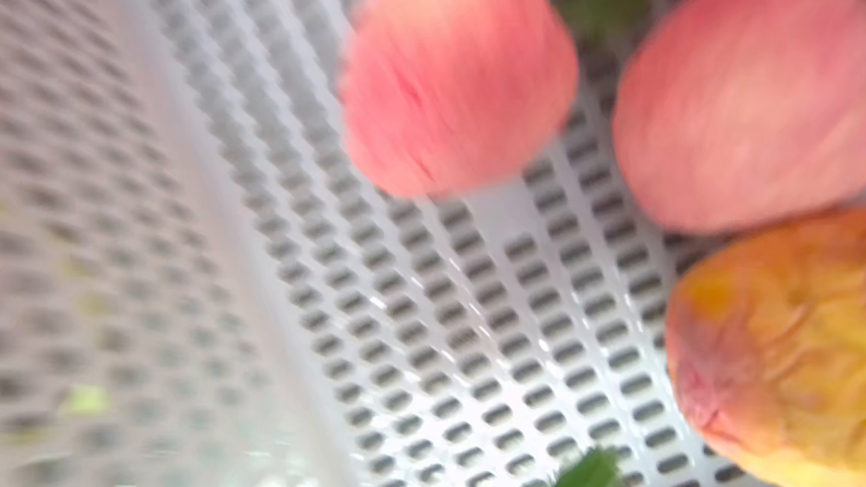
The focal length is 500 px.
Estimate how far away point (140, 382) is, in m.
0.142
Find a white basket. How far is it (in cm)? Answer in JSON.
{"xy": [19, 78], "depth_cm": 14.4}
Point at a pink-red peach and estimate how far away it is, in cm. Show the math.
Pixel: (462, 65)
Opposite edges: (343, 120), (550, 3)
Span in the image = sqrt((550 - 343)^2 + (120 - 3)^2) = 238 px
Actual span ≈ 5.8 cm
Distance = focal length * actual span / span in the image = 500 * 5.8 / 238 = 12.2 cm
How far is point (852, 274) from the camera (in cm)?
10.9
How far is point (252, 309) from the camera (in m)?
0.186
